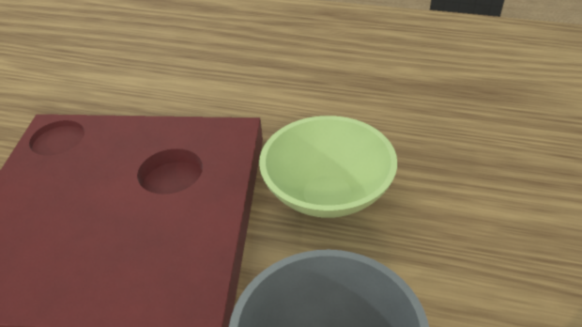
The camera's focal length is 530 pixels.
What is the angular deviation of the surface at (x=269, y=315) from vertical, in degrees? ~3°.
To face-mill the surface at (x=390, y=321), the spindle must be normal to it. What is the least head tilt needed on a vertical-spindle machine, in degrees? ~87°.
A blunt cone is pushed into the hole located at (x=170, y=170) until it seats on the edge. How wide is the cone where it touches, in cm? ~5 cm.
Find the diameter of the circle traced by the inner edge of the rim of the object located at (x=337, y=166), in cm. ~10 cm.
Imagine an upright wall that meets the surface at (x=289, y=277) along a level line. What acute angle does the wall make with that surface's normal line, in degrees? ~89°.
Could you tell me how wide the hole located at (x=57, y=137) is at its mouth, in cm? ~5 cm.
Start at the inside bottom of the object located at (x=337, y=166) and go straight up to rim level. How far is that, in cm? ~4 cm.
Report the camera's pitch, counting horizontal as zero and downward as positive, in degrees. ~43°.
